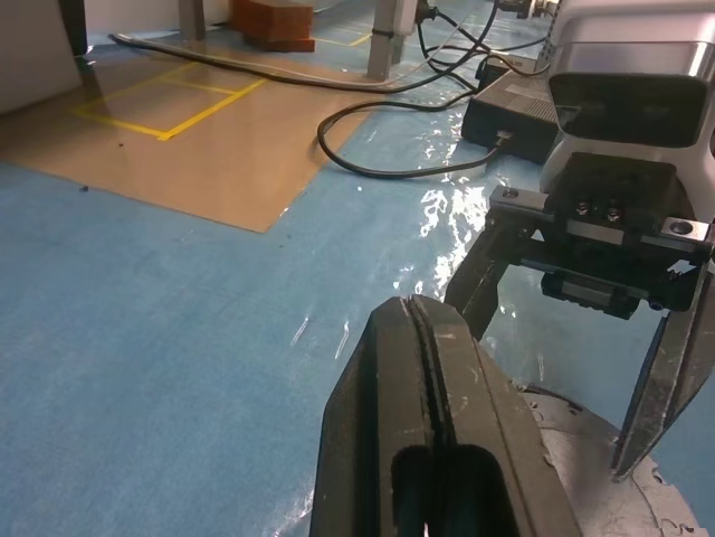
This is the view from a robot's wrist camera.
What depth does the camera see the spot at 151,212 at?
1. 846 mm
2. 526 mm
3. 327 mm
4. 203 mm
3. 327 mm
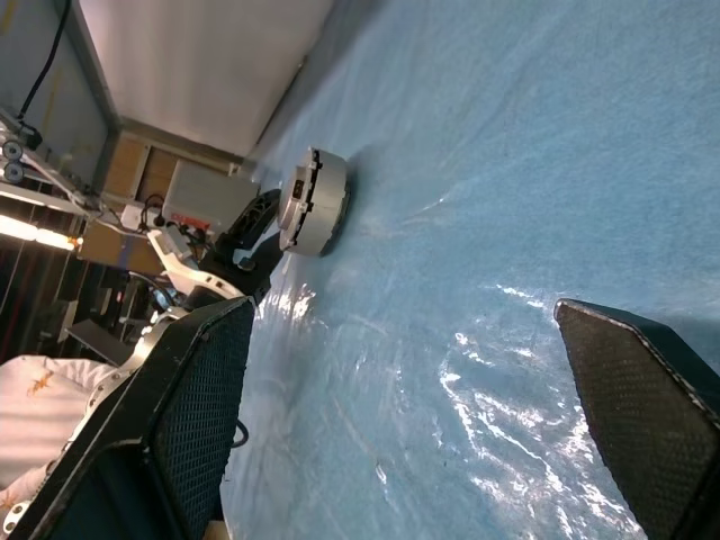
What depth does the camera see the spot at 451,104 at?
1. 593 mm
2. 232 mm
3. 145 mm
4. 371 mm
2. 232 mm
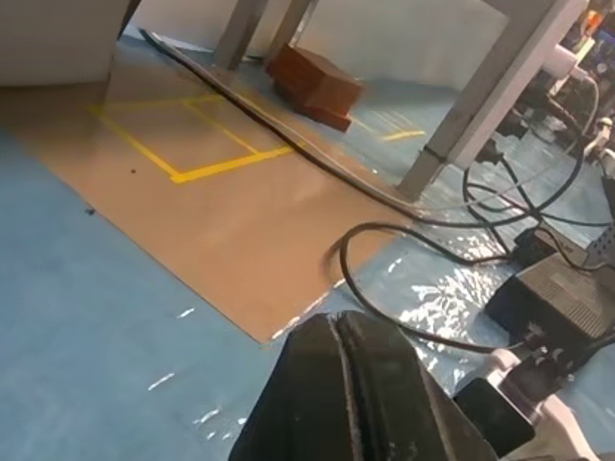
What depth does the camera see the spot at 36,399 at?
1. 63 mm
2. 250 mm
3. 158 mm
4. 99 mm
2. 250 mm
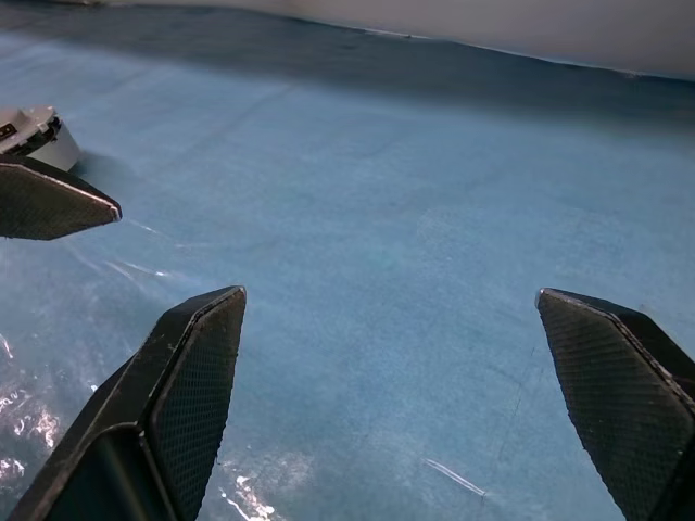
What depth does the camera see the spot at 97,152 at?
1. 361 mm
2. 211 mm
1. 361 mm
